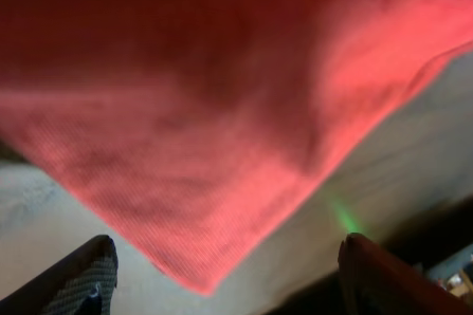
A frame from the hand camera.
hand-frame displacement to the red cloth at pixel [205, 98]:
left 0.6 cm; up 3.4 cm; forward 3.0 cm
